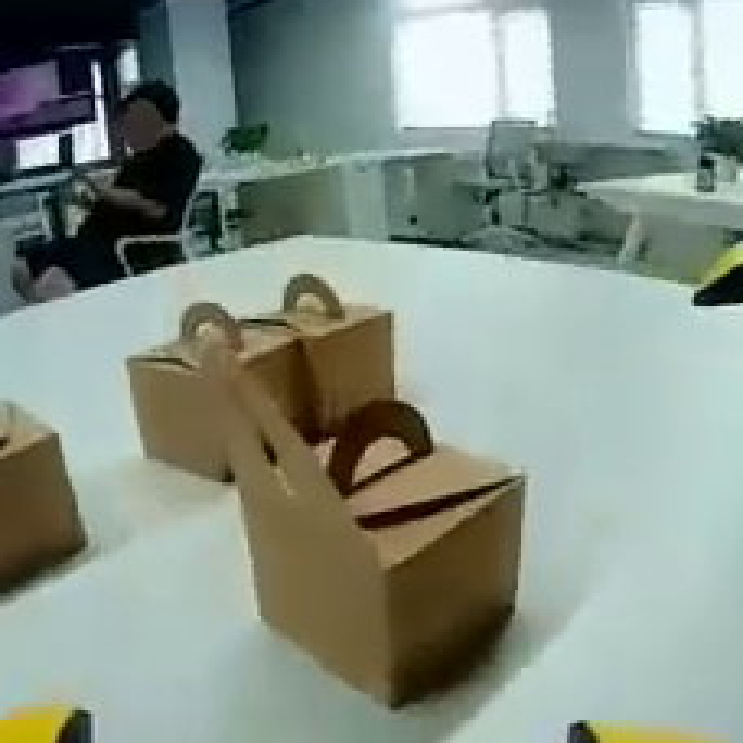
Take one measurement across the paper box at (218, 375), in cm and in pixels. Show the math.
True size ≈ 12.6 cm
Edge pixels: (218, 307), (218, 477)
Apparent size = 477 − 307 = 170 px
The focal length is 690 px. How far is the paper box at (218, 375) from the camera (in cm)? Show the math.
Depth = focal length × true size ÷ apparent size = 690 × 12.6 ÷ 170 = 51.1 cm
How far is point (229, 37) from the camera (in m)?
6.064
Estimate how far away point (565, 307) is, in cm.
82.4
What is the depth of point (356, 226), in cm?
436.7
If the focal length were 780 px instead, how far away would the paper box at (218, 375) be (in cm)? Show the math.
Depth = focal length × true size ÷ apparent size = 780 × 12.6 ÷ 170 = 57.8 cm
